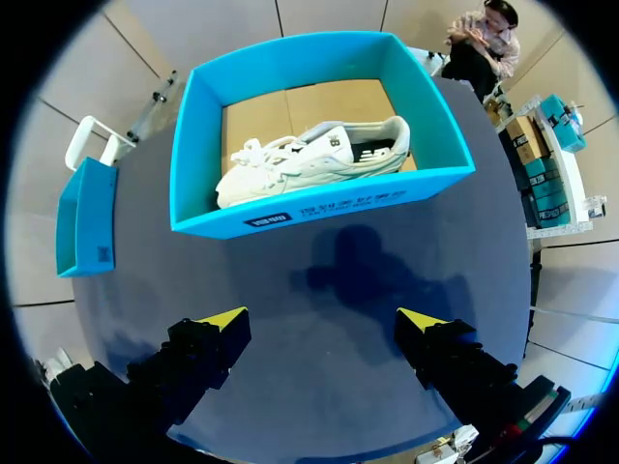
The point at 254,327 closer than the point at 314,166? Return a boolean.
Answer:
False
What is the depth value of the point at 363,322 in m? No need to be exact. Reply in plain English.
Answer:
Close to 0.31 metres.
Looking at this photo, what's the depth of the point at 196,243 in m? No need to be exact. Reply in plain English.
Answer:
About 0.33 metres from the camera.
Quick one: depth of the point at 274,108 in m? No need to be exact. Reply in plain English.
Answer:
The point at 274,108 sits about 0.34 metres away.
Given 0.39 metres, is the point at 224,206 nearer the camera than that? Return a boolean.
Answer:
True
